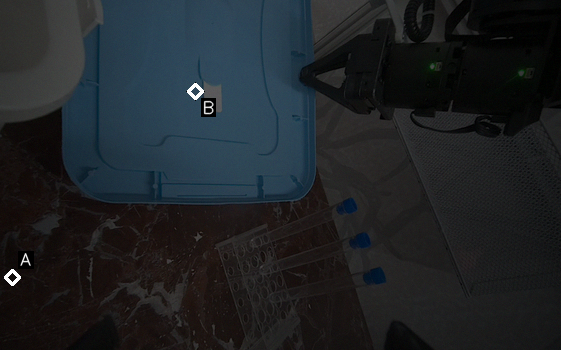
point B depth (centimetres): 26.7
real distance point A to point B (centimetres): 20.6
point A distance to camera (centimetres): 18.3
